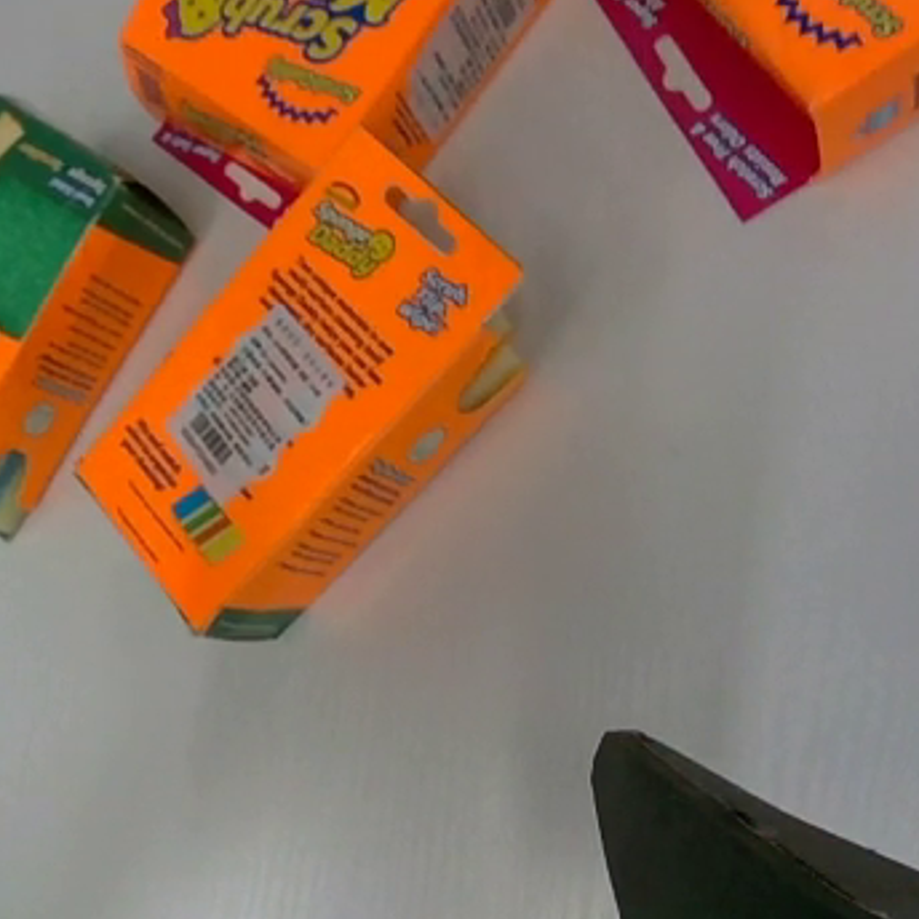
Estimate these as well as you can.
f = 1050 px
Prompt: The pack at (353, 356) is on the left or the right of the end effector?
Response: Right, I think.

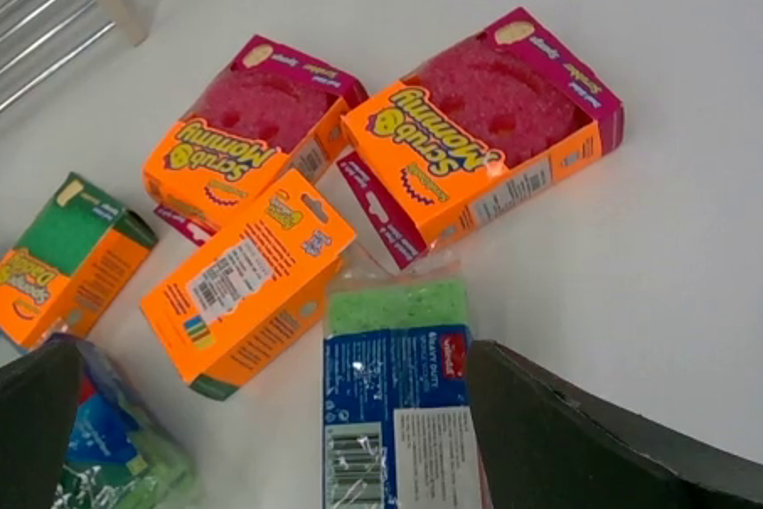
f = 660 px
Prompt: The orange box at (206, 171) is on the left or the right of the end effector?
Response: Left, I think.

